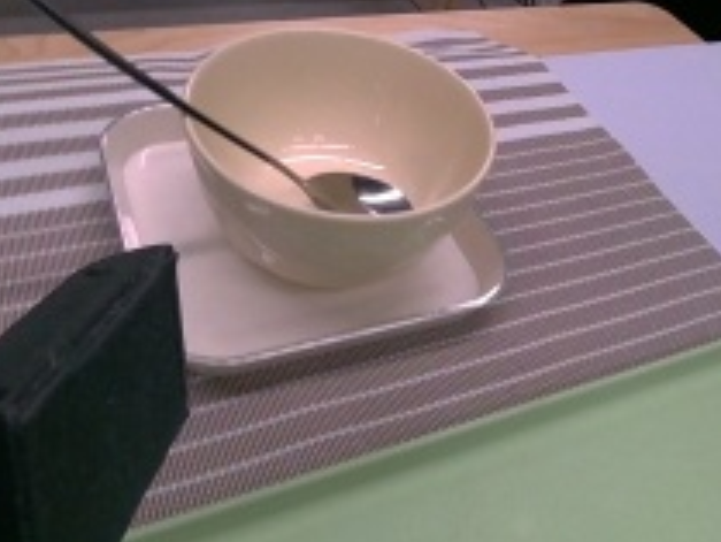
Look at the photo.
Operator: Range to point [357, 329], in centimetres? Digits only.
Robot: 28.3
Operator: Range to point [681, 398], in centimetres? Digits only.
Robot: 30.0
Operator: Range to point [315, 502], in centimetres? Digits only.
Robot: 24.7
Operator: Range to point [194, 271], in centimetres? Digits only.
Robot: 31.1
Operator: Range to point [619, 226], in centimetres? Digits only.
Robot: 37.3
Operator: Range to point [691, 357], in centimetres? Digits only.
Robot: 30.2
